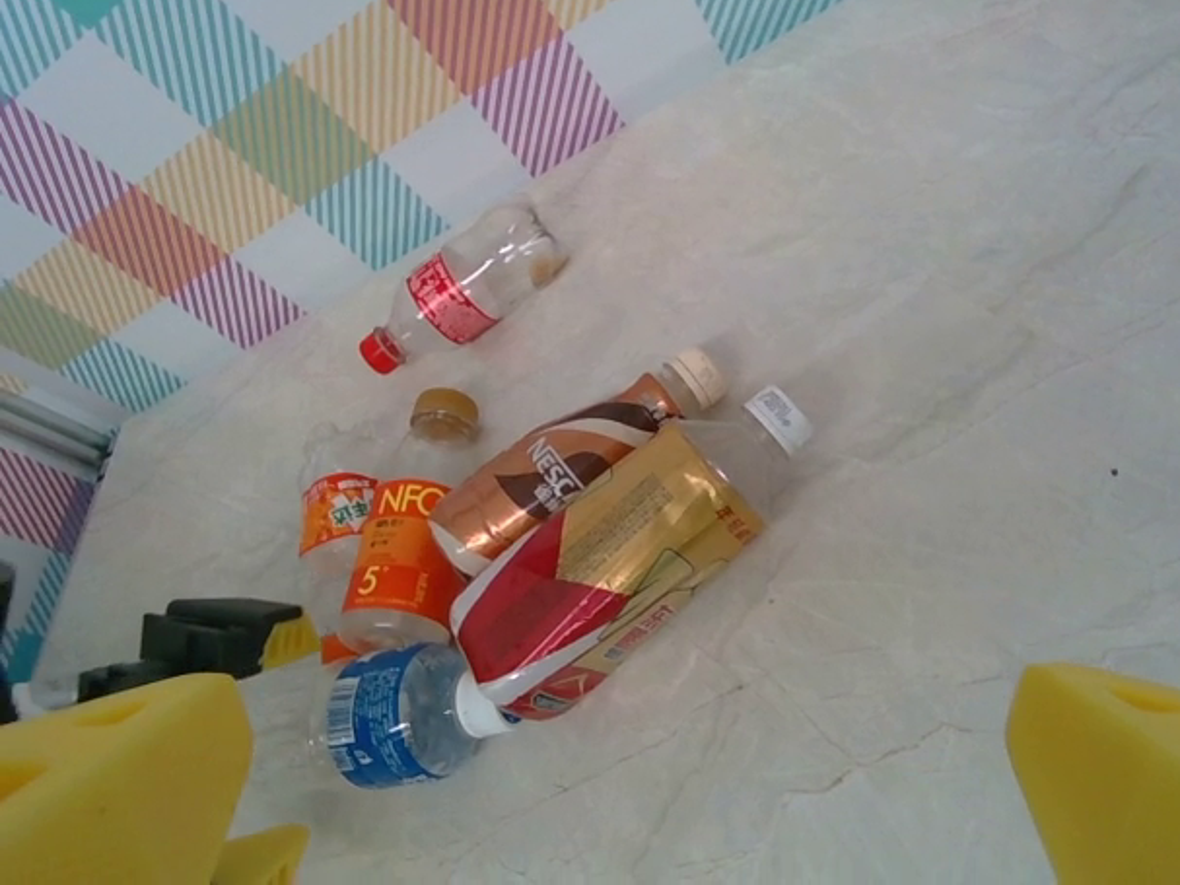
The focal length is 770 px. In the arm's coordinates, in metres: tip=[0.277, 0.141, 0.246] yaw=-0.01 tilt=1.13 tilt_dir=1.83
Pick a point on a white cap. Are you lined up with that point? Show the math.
White cap: at (693, 364)
Going straight down, the gripper lands at: (967, 858)
Offset right in the image: about -0.070 m
Offset up in the image: about 0.220 m
Image right, in the arm's axes = (cos(yaw), sin(yaw)) = (cos(-0.01), sin(-0.01)) = (1.000, -0.010)
Image up, in the arm's axes = (-sin(yaw), cos(yaw)) = (0.010, 1.000)
Move = offset right * image right + offset up * image up = -0.070 * (1.000, -0.010) + 0.220 * (0.010, 1.000) = (-0.068, 0.221) m
Target = tip + move = (0.277, 0.141) + (-0.068, 0.221) = (0.209, 0.362) m
Length of the move = sqrt((-0.068)^2 + 0.221^2) = 0.231 m
Lined up (within 0.02 m)? 0.231 >= 0.02, so no
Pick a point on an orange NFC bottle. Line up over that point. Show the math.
Orange NFC bottle: at (403, 588)
Going straight down, the gripper lands at: (967, 858)
Offset right in the image: about -0.230 m
Offset up in the image: about 0.129 m
Image right, in the arm's axes = (cos(yaw), sin(yaw)) = (cos(-0.01), sin(-0.01)) = (1.000, -0.010)
Image up, in the arm's axes = (-sin(yaw), cos(yaw)) = (0.010, 1.000)
Move = offset right * image right + offset up * image up = -0.230 * (1.000, -0.010) + 0.129 * (0.010, 1.000) = (-0.229, 0.131) m
Target = tip + move = (0.277, 0.141) + (-0.229, 0.131) = (0.048, 0.272) m
Length of the move = sqrt((-0.229)^2 + 0.131^2) = 0.264 m
Already lined up (within 0.02 m)? 0.264 >= 0.02, so no
